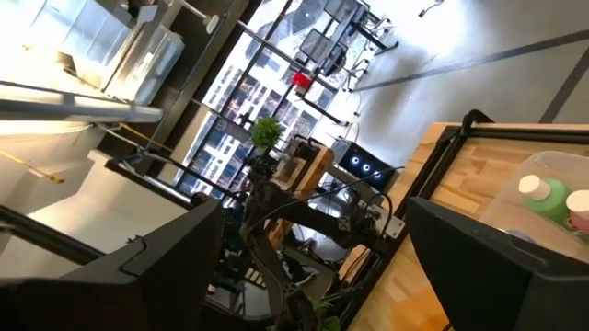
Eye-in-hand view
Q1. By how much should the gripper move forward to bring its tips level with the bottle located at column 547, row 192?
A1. 0.247 metres from the fingertips.

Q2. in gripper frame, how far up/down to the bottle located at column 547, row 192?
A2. Shift 0.113 metres down.

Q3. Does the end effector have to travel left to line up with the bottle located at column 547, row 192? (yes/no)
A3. no

